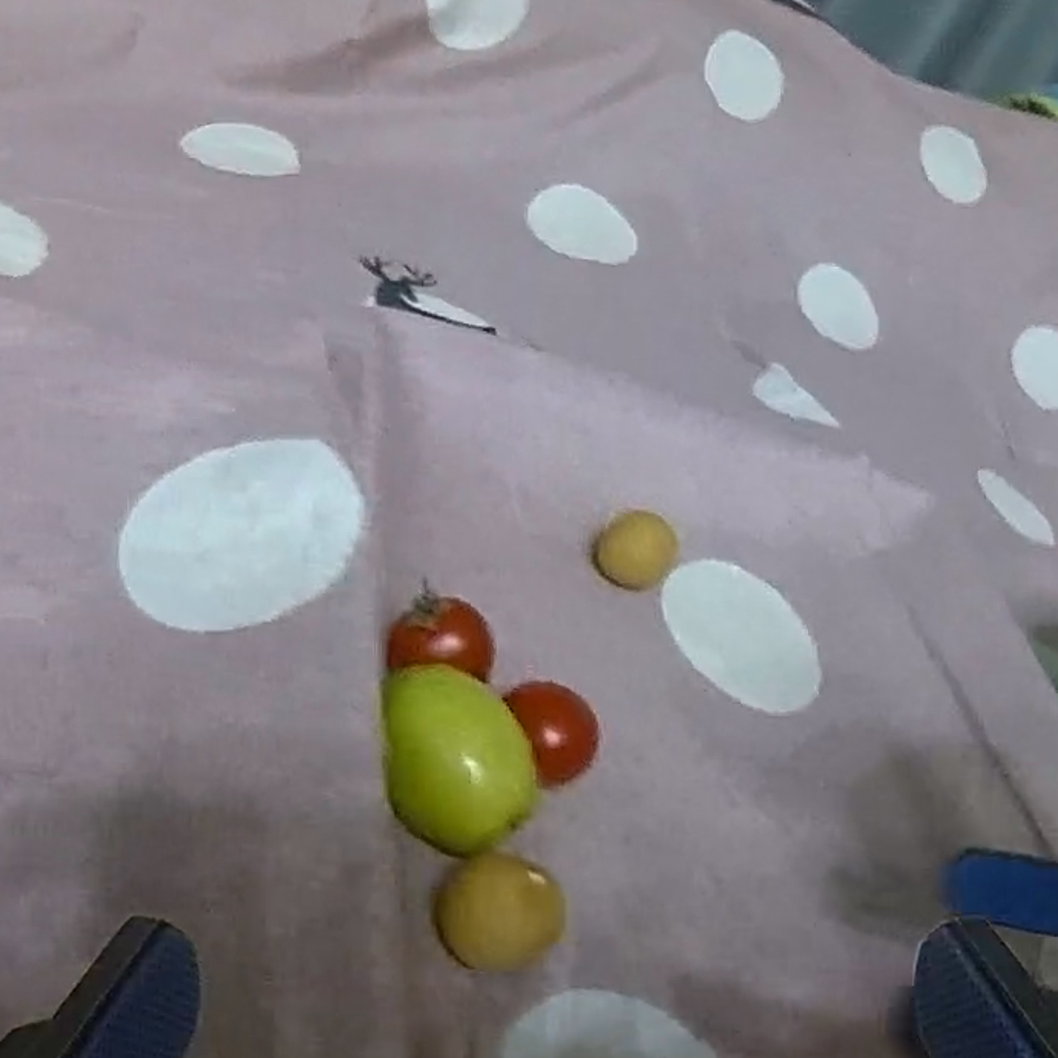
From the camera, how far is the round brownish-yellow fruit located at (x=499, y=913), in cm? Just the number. 19.8
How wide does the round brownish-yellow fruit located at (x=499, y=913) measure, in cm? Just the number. 2.8
